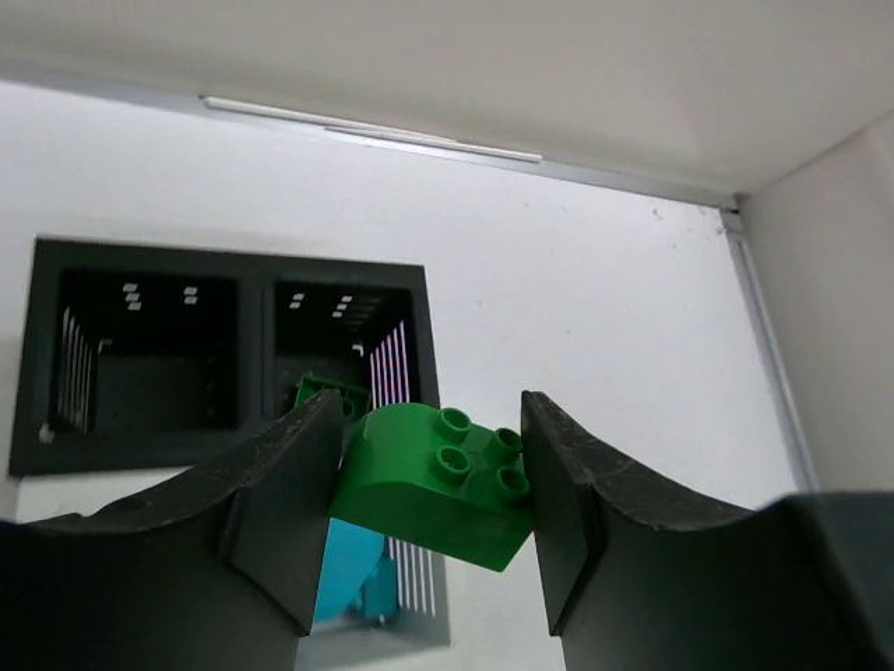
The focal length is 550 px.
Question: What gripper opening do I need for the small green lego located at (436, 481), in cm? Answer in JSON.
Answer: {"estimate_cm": 4.7}

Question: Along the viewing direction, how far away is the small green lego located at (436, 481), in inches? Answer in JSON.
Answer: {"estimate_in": 4.9}

